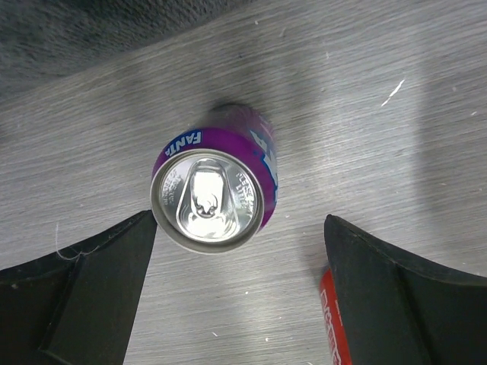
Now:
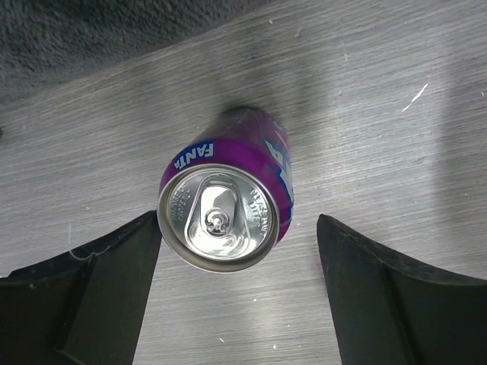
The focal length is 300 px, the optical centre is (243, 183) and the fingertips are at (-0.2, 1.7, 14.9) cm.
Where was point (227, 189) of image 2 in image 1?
[215, 173]
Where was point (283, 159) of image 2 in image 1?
[267, 147]
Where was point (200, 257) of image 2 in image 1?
[190, 240]
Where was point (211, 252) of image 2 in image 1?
[201, 235]
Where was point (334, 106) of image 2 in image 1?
[318, 102]
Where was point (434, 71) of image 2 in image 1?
[410, 68]
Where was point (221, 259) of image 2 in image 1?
[210, 241]
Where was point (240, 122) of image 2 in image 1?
[228, 116]
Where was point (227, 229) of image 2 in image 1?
[216, 211]
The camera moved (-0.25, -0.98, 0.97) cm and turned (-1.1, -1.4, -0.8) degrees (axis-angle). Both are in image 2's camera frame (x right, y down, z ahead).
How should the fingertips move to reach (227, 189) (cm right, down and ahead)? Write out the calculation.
Same point in image 1: (215, 173)
Lens distortion: small
Without the rotation = (215, 173) rotated by (1.1, 1.4, 0.8) degrees = (223, 167)
Parallax in y = 167 - 189 = -22 px
Pixels from centre = 167 - 183 = -16 px
Depth = (focal length · move down - pixels from centre · move ahead) / parallax = (300 · (-0.98) - (-16) · 0.97) / (-22) = (-294 - (-15.52)) / (-22) = -278.48 / (-22) = 12.7 cm
Right of the camera = (x - centre x) · depth / focal length = (227 - 243) · 12.7 / 300 = -0.7 cm
Down from the camera = (y - centre y) · depth / focal length = (189 - 183) · 12.7 / 300 = 0.3 cm
From the fingertips = (right, down, depth) - fingertips = (-0.7, 0.3, 12.7) - (-0.2, 1.7, 14.9) = (-0.5, -1.4, -2.2) cm
Would the fingertips close on that exact spot? no
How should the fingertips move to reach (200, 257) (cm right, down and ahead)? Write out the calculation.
Same point in image 1: (190, 240)
Lens distortion: small
Without the rotation = (190, 240) rotated by (1.1, 1.4, 0.8) degrees = (197, 233)
Parallax in y = 233 - 257 = -24 px
Pixels from centre = 233 - 183 = 50 px
Depth = (focal length · move down - pixels from centre · move ahead) / parallax = (300 · (-0.98) - 50 · 0.97) / (-24) = (-294 - 48.5) / (-24) = -342.5 / (-24) = 14.3 cm
Right of the camera = (x - centre x) · depth / focal length = (200 - 243) · 14.3 / 300 = -2.0 cm
Down from the camera = (y - centre y) · depth / focal length = (257 - 183) · 14.3 / 300 = 3.5 cm
From the fingertips = (right, down, depth) - fingertips = (-2.0, 3.5, 14.3) - (-0.2, 1.7, 14.9) = (-1.8, 1.8, -0.6) cm
Would the fingertips close on that exact spot? yes
